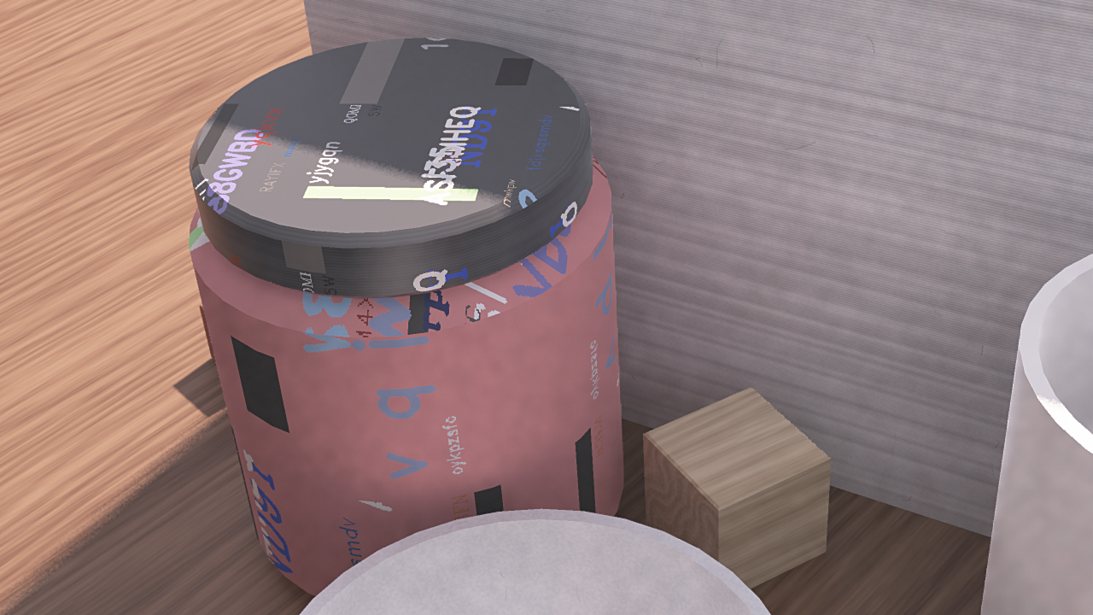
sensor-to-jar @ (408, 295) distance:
30.5 cm
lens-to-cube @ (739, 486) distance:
34.2 cm
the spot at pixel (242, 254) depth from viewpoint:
30.9 cm
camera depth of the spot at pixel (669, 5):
33.1 cm
